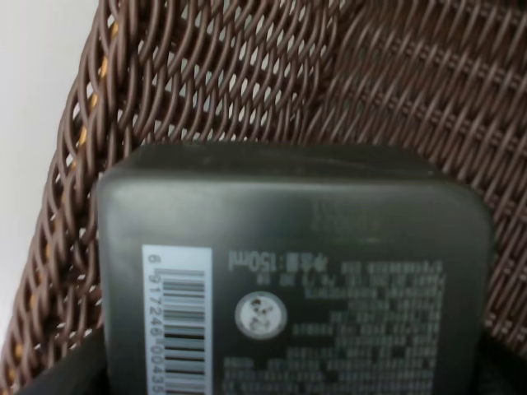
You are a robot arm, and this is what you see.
by how far is the dark bottle near (288, 281) above or below the gripper axis in the wrist cam image
[centimeters] It's 3.4 cm up.
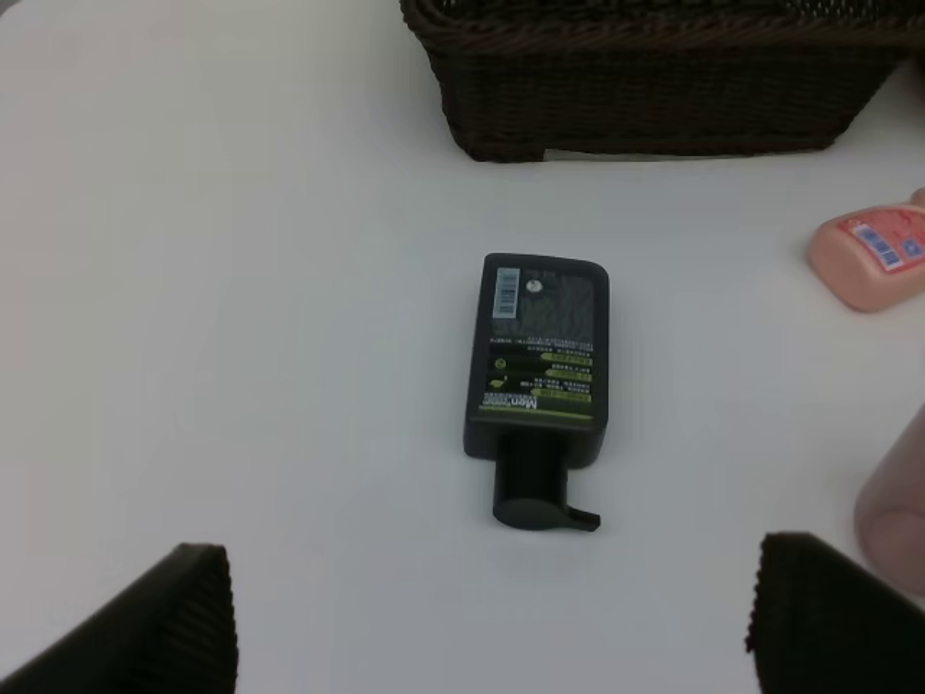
by how far is the dark basket near (652, 86) above or below the gripper axis in the wrist cam image
[centimeters] It's 2.2 cm up.
